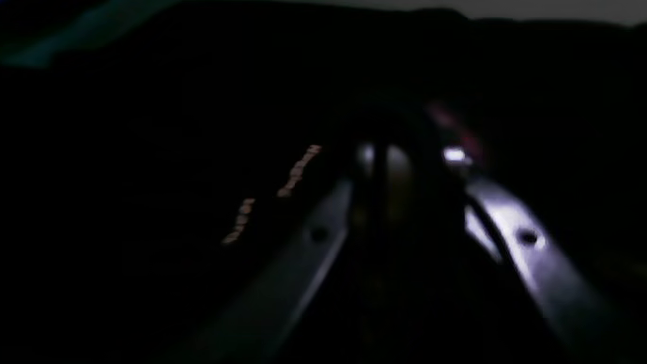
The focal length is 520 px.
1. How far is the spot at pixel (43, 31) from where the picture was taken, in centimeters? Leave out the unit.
58.2
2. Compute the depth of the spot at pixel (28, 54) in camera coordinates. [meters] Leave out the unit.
0.567
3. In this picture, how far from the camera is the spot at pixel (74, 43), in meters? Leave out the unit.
0.558
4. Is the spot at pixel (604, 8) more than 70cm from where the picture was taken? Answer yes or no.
No
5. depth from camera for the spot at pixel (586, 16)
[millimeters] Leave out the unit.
394
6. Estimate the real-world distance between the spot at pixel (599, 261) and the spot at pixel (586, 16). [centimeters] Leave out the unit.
21.7
